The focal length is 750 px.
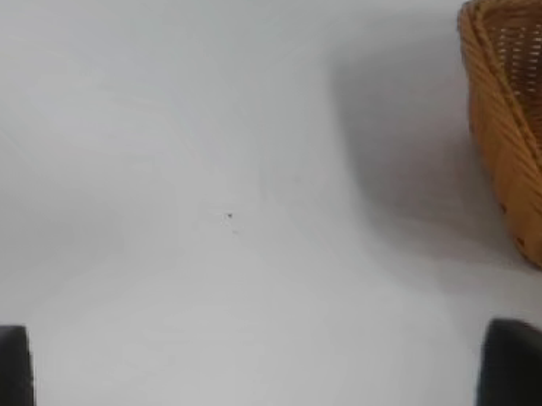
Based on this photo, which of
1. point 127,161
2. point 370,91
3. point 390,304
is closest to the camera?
point 390,304

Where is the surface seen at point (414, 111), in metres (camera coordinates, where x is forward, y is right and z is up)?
(0.537, 0.101, 0.065)

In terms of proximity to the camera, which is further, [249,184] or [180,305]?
[249,184]

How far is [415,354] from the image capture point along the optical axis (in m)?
0.404

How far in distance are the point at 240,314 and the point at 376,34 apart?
28.2cm

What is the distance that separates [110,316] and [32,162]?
0.126m

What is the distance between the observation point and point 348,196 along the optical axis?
478 mm

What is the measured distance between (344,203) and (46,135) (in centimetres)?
19.6

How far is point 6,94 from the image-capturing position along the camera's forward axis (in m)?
0.509

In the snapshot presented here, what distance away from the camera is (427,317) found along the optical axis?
421 millimetres

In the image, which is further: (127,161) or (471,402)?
(127,161)

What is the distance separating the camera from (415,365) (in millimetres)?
400

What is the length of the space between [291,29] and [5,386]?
0.504m

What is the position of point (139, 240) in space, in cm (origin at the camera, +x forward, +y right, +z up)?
(43.9, -7.7, -2.2)

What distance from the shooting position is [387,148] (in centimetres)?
51.0

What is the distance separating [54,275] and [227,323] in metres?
0.100

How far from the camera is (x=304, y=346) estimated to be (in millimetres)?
401

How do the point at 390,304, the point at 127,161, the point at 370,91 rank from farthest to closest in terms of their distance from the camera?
the point at 370,91 > the point at 127,161 > the point at 390,304

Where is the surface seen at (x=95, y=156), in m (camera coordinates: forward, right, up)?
(0.479, -0.111, 0.029)

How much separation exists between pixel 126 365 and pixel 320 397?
0.329ft

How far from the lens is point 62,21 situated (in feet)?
1.850

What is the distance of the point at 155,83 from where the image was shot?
530 mm

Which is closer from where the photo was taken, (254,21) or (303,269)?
(303,269)
